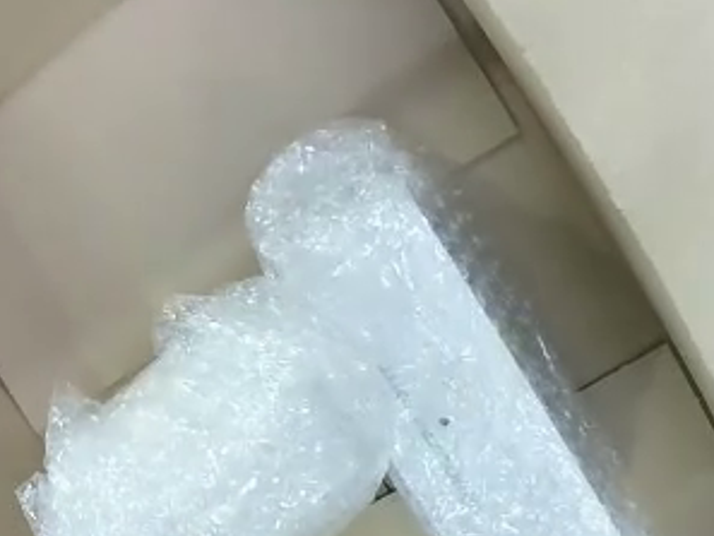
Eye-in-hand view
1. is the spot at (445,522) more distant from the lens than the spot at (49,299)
No.
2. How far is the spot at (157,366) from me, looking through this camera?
7.5 inches.
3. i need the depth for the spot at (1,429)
13.4 inches.
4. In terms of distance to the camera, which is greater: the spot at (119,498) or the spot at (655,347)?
The spot at (655,347).
